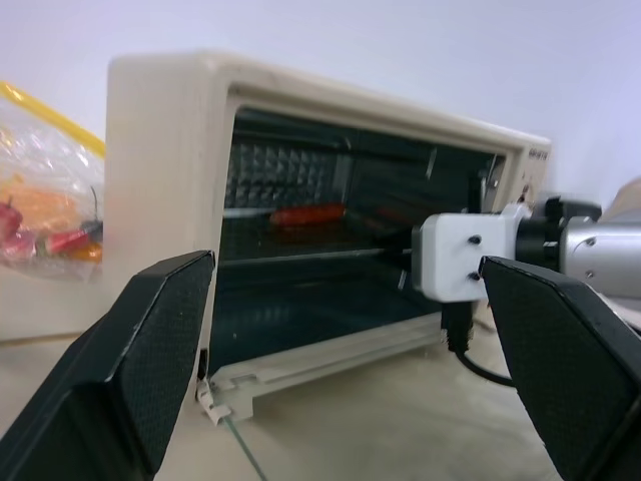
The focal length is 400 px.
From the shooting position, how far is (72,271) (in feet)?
1.263

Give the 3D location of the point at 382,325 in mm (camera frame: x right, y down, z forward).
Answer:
(55, 74, 352)

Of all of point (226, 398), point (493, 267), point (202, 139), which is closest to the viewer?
point (493, 267)

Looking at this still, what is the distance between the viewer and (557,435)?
0.235ft

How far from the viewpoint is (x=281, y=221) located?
487 millimetres

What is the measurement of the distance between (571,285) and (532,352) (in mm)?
16

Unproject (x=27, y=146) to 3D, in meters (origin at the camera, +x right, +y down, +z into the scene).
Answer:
(-0.284, -0.093, 0.377)

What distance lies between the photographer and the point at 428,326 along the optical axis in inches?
13.50

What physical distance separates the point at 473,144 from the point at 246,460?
9.77 inches

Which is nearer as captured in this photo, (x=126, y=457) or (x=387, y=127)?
(x=126, y=457)

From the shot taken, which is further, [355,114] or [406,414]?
[406,414]

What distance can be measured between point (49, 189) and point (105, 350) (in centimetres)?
41.1

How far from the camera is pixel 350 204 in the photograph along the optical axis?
53.4 centimetres

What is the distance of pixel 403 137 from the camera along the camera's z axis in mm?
238

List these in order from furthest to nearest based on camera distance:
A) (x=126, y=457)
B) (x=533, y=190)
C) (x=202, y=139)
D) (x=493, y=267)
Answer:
(x=533, y=190) → (x=202, y=139) → (x=493, y=267) → (x=126, y=457)

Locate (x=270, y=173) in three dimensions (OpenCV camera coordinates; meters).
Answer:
(-0.060, -0.082, 0.476)

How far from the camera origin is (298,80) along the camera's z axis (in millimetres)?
184

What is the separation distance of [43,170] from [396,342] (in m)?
0.372

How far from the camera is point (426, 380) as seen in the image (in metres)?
0.336

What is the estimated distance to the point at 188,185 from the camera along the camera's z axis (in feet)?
0.620

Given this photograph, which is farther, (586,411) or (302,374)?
(302,374)

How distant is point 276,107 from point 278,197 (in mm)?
308

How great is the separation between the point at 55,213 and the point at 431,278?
369mm
